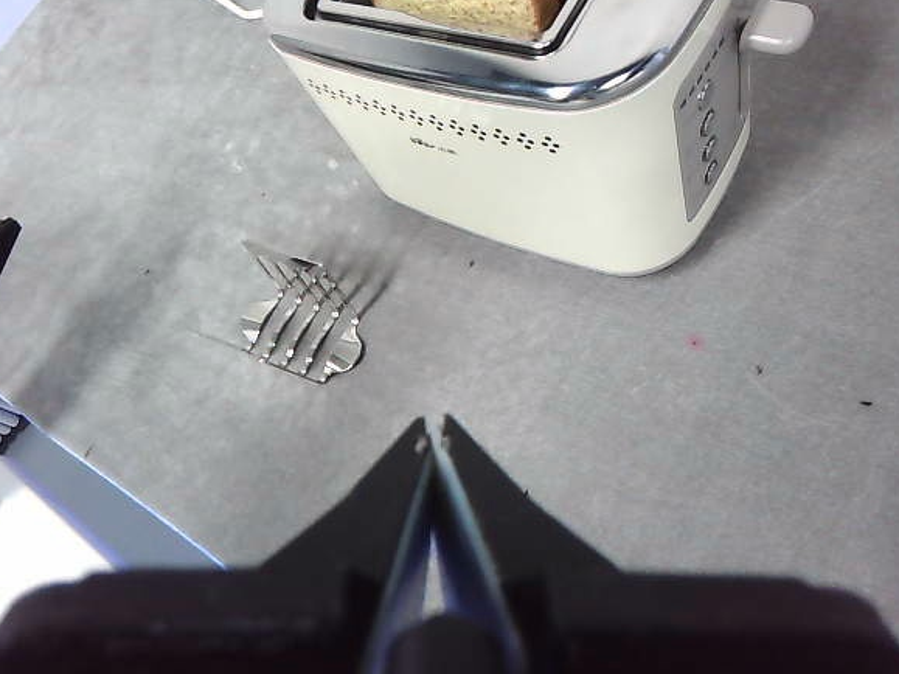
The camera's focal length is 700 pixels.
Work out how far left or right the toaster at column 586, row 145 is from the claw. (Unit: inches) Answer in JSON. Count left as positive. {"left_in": -2.8}
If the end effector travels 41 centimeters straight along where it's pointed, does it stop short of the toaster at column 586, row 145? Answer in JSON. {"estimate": false}
